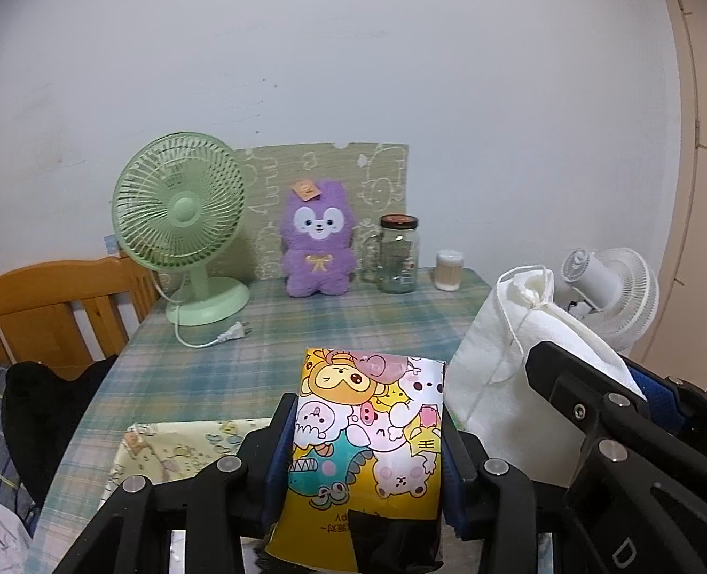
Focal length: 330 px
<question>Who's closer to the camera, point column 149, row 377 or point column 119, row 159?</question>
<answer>Pretty sure it's point column 149, row 377.</answer>
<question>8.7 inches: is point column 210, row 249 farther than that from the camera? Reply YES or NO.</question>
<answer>YES.</answer>
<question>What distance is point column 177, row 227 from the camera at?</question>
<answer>The camera is 16.4 inches from point column 177, row 227.</answer>
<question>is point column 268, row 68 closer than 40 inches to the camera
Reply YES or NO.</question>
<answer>YES.</answer>
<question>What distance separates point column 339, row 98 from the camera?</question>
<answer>Maybe 22.4 inches.</answer>
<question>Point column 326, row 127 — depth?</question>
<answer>23.3 inches.</answer>
